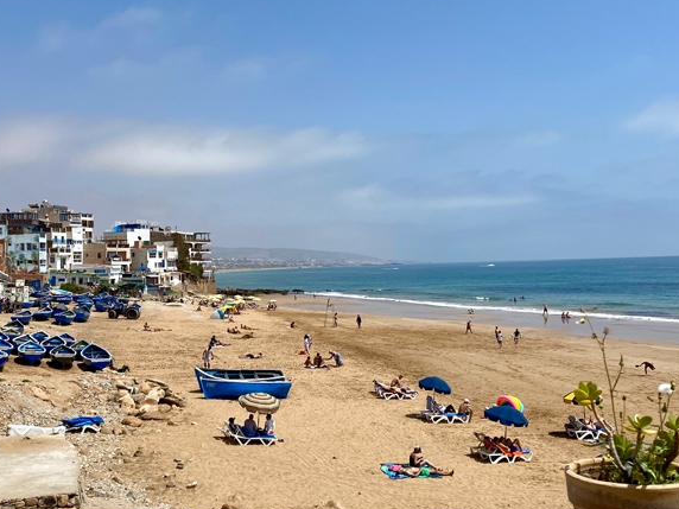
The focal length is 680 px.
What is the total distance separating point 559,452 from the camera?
17654mm

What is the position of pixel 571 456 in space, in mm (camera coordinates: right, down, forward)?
(5757, 5026, 17207)

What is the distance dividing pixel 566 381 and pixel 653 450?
87.6 ft

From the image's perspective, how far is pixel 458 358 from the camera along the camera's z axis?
36.4 meters

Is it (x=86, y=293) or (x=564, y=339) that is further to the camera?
(x=86, y=293)

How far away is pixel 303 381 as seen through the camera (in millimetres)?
27401

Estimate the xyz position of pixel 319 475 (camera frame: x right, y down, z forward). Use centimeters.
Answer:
(-43, 478, 1468)

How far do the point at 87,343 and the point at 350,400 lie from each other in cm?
1237

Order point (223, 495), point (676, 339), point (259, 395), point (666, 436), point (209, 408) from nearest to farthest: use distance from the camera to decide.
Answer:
point (666, 436) < point (223, 495) < point (259, 395) < point (209, 408) < point (676, 339)

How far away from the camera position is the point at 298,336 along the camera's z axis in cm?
4539

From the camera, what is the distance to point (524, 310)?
71.8 m

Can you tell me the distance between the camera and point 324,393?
24978mm

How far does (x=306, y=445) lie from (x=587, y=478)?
13.7 meters

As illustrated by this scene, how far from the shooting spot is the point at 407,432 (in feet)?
63.4

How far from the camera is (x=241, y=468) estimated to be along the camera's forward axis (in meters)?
14.7

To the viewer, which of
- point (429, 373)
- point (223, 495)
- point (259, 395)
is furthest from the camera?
point (429, 373)

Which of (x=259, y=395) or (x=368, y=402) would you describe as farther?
(x=368, y=402)

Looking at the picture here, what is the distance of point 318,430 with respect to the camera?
19091 millimetres

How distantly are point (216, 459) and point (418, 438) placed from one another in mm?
6107

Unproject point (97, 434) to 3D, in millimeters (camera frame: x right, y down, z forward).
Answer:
(-5928, 4434, 16348)

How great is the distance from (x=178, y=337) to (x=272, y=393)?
19.2m

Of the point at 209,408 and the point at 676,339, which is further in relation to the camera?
the point at 676,339

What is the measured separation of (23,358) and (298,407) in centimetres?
1118
